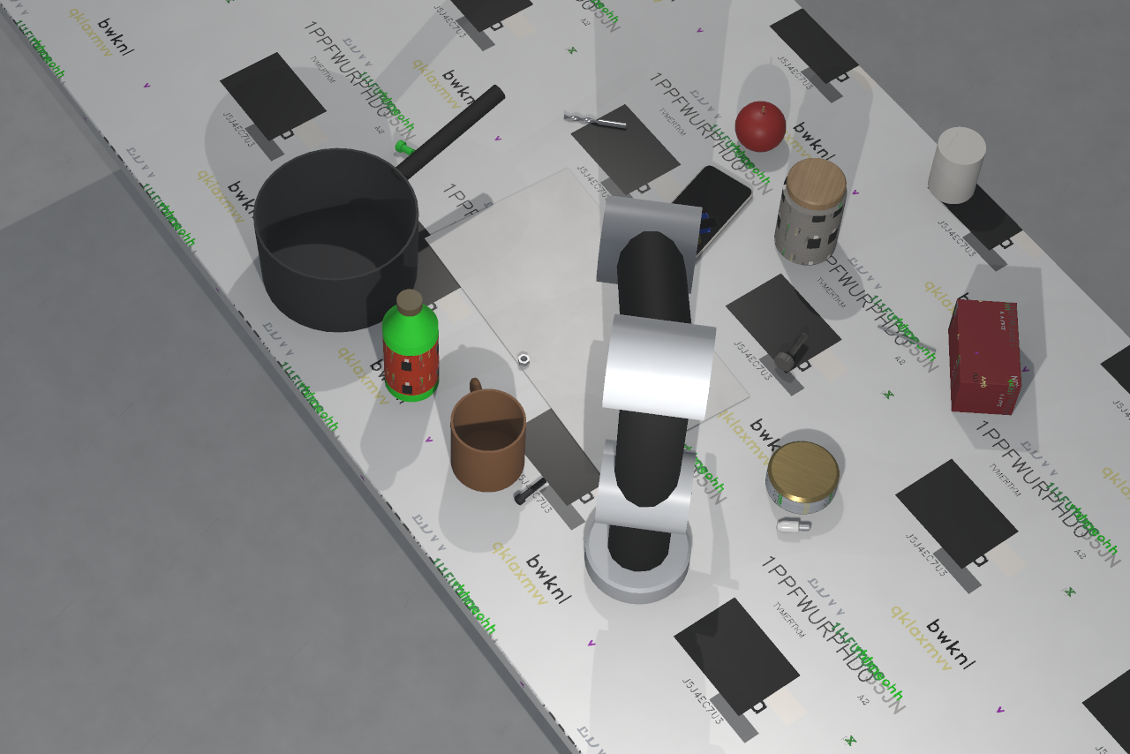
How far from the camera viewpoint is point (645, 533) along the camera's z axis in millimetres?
2761

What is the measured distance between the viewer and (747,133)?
3.18 meters

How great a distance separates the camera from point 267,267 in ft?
9.83

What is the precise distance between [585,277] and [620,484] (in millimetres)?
479

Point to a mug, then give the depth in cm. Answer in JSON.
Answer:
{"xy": [487, 439], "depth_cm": 296.0}

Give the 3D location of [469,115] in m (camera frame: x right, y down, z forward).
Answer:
(-0.119, -0.324, 3.062)

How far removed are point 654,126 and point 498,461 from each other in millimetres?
594

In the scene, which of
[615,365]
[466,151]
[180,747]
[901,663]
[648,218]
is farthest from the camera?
[180,747]

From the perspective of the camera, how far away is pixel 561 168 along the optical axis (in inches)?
125.71

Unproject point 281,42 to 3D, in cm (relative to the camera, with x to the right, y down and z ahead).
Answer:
(-37.7, -44.4, 329.2)

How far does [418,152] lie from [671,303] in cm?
67.0

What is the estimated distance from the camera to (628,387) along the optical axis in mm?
2403

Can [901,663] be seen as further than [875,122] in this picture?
No

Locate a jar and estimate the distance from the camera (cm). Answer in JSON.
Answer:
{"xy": [810, 211], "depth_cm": 302.7}

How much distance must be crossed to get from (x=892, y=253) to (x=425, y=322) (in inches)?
25.08

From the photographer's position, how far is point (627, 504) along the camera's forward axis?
2703mm

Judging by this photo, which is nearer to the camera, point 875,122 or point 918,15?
point 875,122

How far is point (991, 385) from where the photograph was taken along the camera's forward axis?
9.698 ft

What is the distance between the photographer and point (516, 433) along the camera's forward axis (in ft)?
9.65
